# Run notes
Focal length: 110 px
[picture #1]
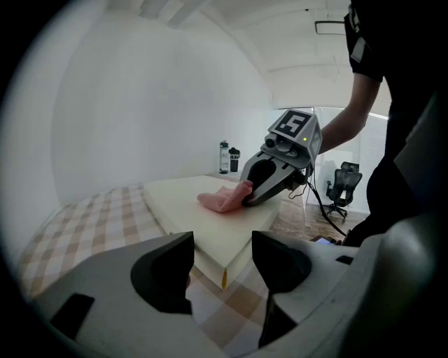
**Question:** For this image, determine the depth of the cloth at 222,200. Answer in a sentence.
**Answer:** The cloth at 222,200 sits about 16.3 centimeters away.

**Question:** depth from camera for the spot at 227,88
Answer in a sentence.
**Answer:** The camera is 81.5 centimeters from the spot at 227,88.

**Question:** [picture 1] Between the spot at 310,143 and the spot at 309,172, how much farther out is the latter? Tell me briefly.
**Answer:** 3.6 centimeters farther.

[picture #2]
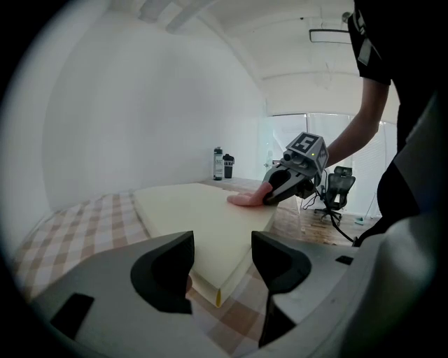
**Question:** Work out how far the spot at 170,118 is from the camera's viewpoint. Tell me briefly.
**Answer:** 54.4 centimeters, roughly.

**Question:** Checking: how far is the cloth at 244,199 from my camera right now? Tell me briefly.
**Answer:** Looks like 21.1 centimeters.

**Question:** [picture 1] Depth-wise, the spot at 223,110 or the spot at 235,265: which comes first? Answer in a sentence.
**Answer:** That would be the spot at 235,265.

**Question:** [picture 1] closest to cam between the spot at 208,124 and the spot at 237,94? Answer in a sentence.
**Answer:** The spot at 208,124 sits closer.

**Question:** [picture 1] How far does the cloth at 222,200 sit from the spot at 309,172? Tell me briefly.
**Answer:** Somewhere around 16.1 centimeters.

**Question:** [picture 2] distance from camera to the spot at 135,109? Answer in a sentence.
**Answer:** The camera is 37.9 centimeters from the spot at 135,109.

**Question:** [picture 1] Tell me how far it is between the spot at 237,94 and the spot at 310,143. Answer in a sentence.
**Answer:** It comes to 117.6 centimeters.

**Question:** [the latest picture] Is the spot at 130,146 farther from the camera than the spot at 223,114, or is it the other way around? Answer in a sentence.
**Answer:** I'd go with the spot at 223,114.

